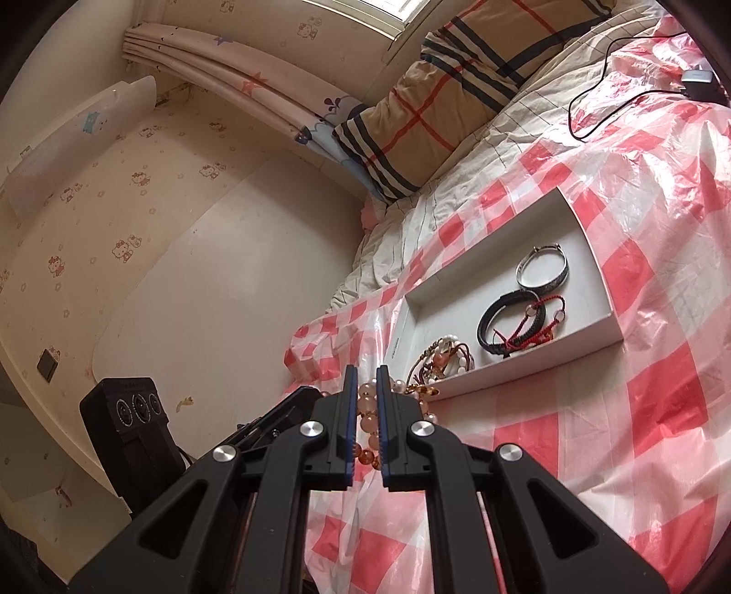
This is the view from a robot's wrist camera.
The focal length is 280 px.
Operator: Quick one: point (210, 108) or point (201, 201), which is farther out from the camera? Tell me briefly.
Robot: Point (210, 108).
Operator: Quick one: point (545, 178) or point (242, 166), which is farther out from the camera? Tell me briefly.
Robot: Point (242, 166).
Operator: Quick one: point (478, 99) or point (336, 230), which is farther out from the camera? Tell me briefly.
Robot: Point (336, 230).
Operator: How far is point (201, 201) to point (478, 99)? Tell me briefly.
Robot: About 42.4 inches, straight-line.
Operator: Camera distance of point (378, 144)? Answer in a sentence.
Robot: It's roughly 34.6 inches from the lens.
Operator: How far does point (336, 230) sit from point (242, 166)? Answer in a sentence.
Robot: It comes to 22.1 inches.
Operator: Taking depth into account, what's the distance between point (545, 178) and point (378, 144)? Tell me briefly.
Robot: Best guess: 28.1 inches.
